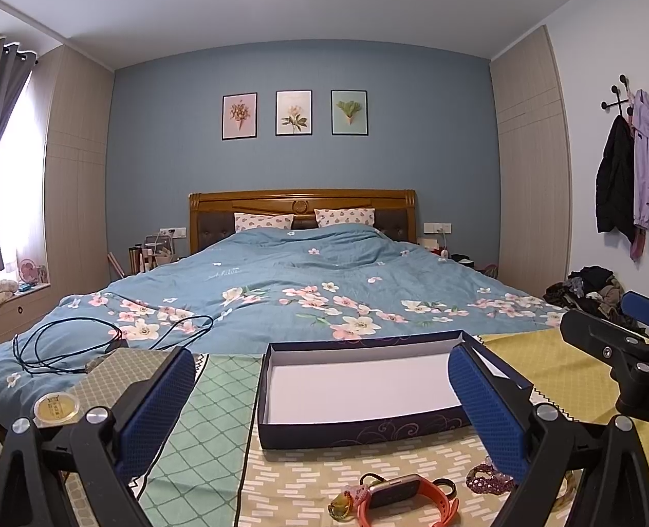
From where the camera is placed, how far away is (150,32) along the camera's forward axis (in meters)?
1.73

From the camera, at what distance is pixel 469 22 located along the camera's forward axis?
1.74m

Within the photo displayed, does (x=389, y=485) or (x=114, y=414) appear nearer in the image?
(x=114, y=414)

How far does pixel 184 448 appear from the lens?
243mm

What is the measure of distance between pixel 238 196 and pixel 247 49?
1361 millimetres

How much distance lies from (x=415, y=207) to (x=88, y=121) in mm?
2970

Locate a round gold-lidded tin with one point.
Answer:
[56, 408]

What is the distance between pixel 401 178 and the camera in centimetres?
248.8

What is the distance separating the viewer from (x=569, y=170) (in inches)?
62.84

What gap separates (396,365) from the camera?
16.63 inches

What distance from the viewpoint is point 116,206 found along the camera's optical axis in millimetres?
2431

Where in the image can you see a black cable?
(76, 338)

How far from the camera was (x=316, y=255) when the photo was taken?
186.0 cm

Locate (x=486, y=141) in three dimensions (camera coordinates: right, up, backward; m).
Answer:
(1.475, 1.098, -2.446)

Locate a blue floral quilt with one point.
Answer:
(318, 296)

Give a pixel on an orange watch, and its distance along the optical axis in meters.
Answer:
[403,510], 0.181 meters

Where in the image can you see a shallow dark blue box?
(359, 428)

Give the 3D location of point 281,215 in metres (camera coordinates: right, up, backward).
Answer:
(-0.320, 0.356, -2.319)

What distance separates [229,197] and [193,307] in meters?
1.58

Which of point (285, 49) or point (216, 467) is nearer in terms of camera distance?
point (216, 467)

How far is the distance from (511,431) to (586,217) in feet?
7.19

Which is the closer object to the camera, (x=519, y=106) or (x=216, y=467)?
(x=216, y=467)
